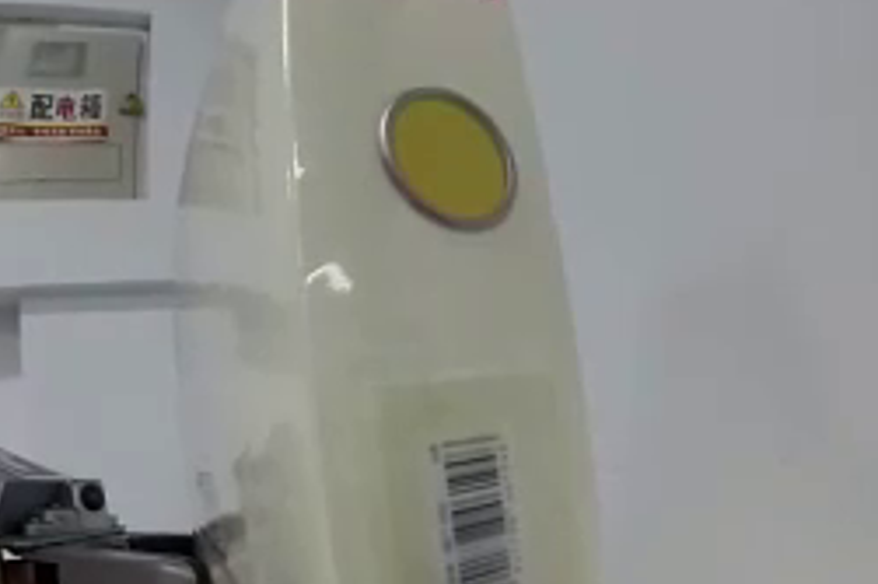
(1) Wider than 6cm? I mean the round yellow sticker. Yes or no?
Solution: No
